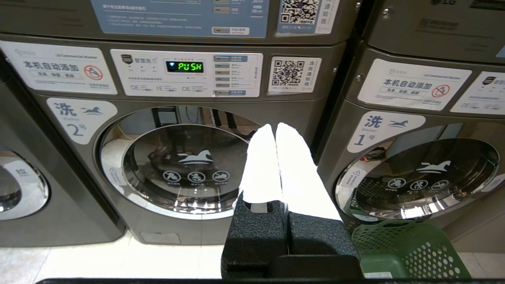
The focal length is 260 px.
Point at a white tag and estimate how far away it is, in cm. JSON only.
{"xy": [404, 85], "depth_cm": 52.9}
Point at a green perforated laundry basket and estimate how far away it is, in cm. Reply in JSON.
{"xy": [405, 249], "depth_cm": 115.1}
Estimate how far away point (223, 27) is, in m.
0.44
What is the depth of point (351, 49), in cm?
54.1
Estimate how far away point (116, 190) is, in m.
0.81
